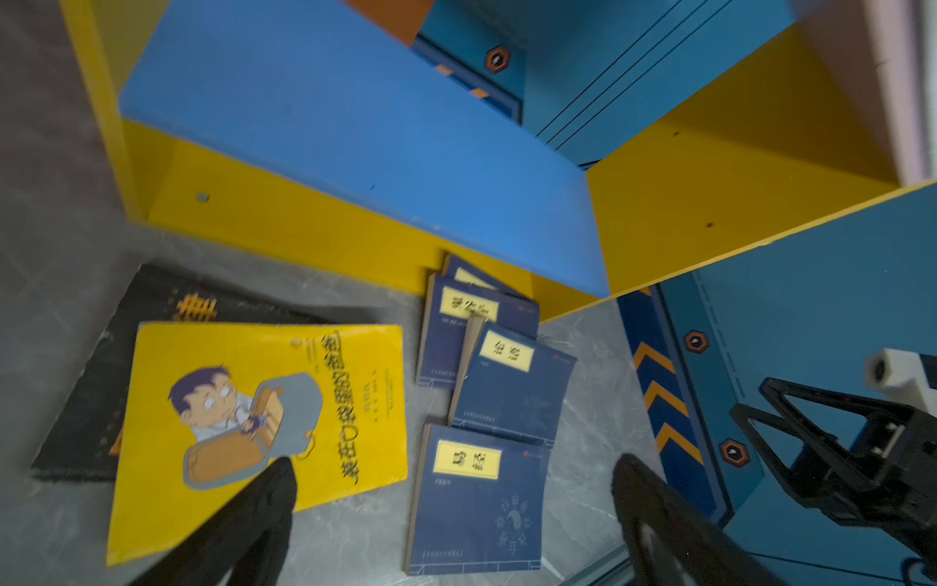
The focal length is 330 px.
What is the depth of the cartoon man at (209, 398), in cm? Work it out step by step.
Actual span ≈ 5.0 cm
Endpoints: (194, 371), (228, 430)
Span in the image = √((228 − 194)² + (430 − 371)²) = 68 px
Depth = focal length × actual span / span in the image = 330 × 5.0 / 68 = 24.3 cm
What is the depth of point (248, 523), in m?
0.07
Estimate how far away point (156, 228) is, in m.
0.29
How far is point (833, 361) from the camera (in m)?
0.53
